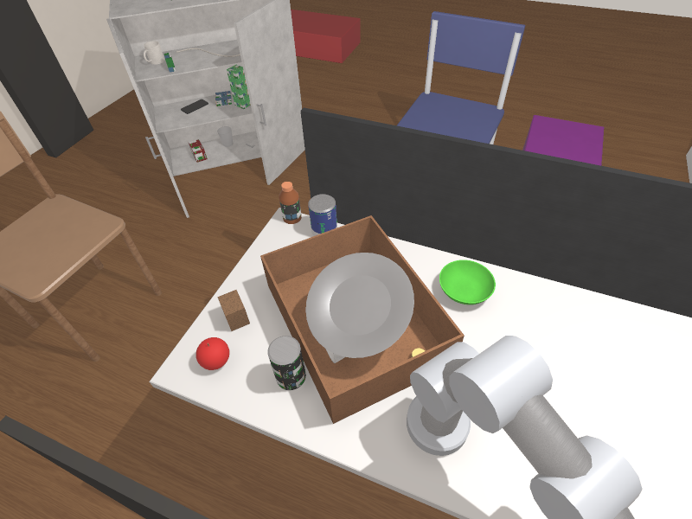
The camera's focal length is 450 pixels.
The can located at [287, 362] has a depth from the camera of 87.7 centimeters.
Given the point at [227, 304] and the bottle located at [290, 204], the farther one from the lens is the bottle located at [290, 204].
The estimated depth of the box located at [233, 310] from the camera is 102.9 centimeters.
